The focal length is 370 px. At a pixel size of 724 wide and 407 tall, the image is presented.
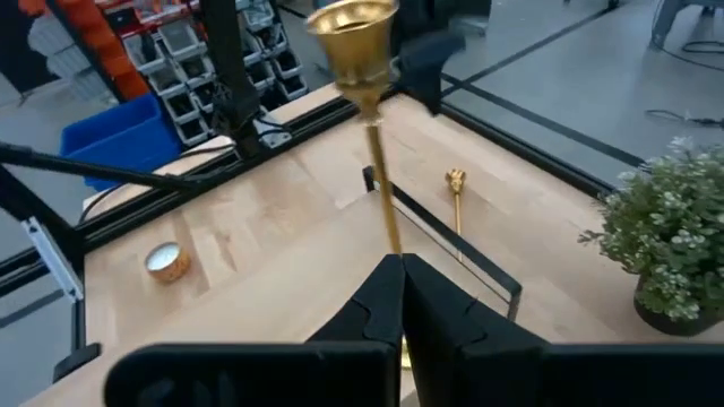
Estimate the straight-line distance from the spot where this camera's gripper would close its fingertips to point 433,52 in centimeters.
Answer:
27.0

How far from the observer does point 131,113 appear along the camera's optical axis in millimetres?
2229

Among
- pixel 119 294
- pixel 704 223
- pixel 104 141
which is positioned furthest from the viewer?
pixel 104 141

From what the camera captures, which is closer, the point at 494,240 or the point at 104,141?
the point at 494,240

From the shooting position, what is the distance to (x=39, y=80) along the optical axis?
3722 mm

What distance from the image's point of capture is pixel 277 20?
214.0cm

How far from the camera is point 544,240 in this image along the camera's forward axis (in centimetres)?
50.0

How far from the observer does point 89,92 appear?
226.0 centimetres

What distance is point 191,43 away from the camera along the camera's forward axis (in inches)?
79.01

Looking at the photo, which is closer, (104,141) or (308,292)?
(308,292)

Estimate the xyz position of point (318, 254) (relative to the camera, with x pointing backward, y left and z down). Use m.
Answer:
(-0.364, 0.045, 0.049)

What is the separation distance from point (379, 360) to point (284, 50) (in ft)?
8.175

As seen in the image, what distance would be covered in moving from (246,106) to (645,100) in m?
2.277

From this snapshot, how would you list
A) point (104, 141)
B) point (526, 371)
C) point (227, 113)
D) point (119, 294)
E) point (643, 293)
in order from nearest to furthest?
point (526, 371), point (643, 293), point (119, 294), point (227, 113), point (104, 141)

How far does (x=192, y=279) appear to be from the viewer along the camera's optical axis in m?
0.569

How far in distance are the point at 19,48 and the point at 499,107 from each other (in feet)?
14.556

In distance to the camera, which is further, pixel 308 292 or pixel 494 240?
pixel 494 240

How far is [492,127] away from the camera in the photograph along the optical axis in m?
0.674

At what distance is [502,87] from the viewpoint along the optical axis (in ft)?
7.768

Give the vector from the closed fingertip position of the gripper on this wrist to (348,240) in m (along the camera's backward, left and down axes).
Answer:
(-0.260, 0.025, 0.016)

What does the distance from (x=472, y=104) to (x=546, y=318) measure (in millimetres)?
2078

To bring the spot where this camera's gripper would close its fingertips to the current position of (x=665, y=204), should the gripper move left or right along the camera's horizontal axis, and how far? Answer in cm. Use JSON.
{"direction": "right", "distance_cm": 22.9}

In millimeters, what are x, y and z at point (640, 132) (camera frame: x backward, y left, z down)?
(-1839, -1406, -371)

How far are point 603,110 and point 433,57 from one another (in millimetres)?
2161

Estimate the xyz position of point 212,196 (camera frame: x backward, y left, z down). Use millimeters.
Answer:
(-712, 296, -19)

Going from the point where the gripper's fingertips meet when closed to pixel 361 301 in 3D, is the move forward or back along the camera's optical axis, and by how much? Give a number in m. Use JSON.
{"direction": "back", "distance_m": 0.036}

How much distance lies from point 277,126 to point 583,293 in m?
0.622
